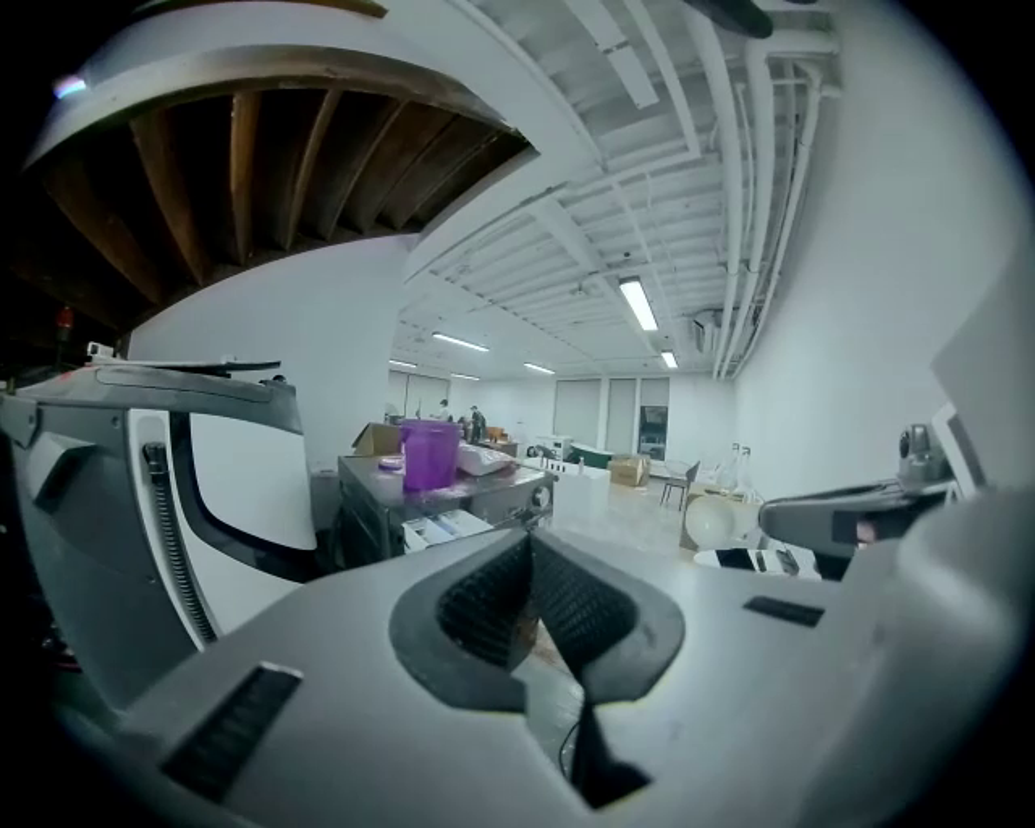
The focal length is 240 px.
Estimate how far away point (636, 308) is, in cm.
221.3
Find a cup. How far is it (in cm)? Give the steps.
Location: (430, 455)
Endpoints: (403, 456), (458, 456)
Size in pixels = 458 − 403 = 55 px
True size ≈ 13.6 cm
Depth = focal length × true size / size in pixels = 240 × 13.6 / 55 = 59.3 cm
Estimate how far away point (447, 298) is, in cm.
300.5
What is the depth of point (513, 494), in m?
0.669
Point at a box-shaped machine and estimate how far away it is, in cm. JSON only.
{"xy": [485, 506], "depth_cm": 58.7}
